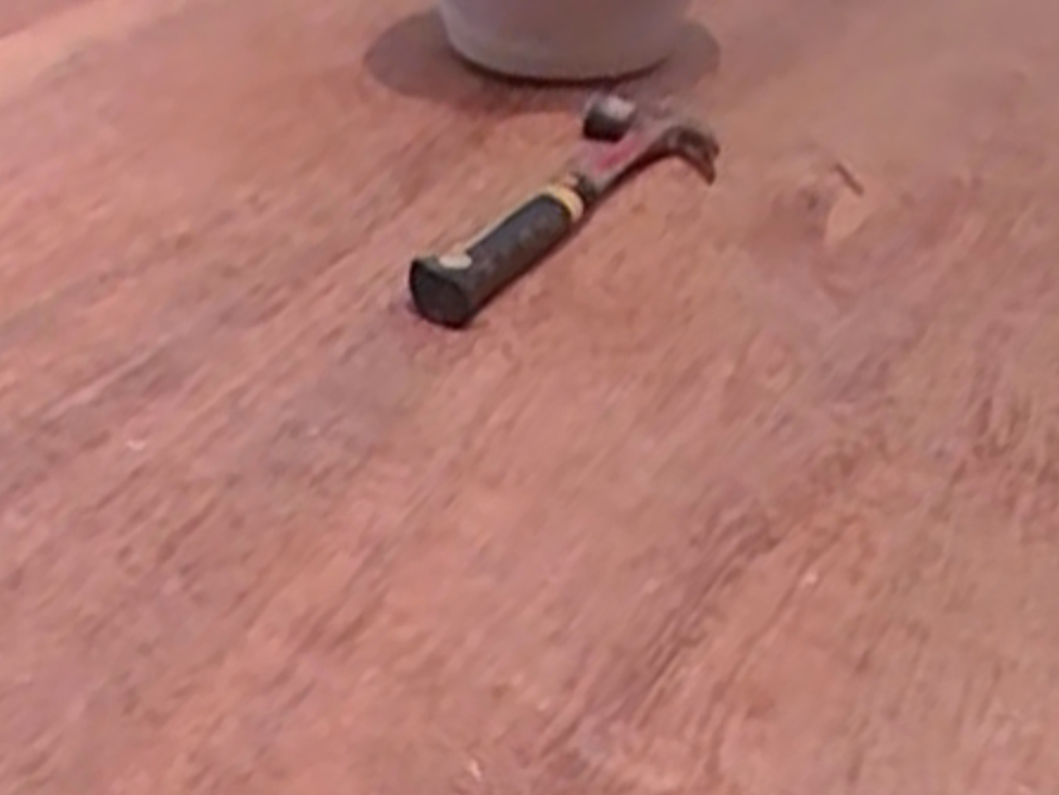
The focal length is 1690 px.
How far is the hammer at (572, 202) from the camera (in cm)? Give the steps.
Edges: (411, 301), (708, 128)
Physical span across the line of sight: about 18.1 cm
Apparent span = sqrt((708 - 411)^2 + (301 - 128)^2) = 344 px
Distance = focal length * physical span / apparent span = 1690 * 18.1 / 344 = 88.9 cm
